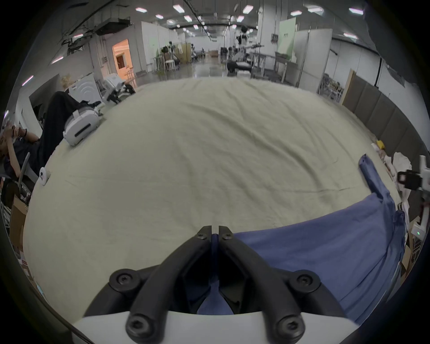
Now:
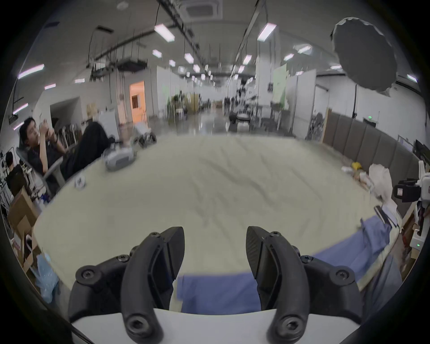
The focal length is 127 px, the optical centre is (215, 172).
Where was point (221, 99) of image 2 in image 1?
[217, 49]
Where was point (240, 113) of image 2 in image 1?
[240, 61]
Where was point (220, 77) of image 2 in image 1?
[215, 26]
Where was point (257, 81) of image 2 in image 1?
[259, 32]
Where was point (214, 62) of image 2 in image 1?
[208, 12]
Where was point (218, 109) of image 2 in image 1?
[213, 58]
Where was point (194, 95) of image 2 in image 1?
[186, 45]
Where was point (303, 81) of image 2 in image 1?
[314, 38]
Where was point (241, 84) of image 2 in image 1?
[241, 32]
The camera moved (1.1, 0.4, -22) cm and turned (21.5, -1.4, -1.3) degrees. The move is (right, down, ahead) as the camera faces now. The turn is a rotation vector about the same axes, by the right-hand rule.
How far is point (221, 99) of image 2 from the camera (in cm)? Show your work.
In image 1: (217, 49)
Lens distortion: too large to triangulate
Depth: about 610.2 cm
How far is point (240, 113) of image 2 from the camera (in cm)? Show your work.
In image 1: (240, 61)
Lens distortion: too large to triangulate
Depth: about 389.7 cm
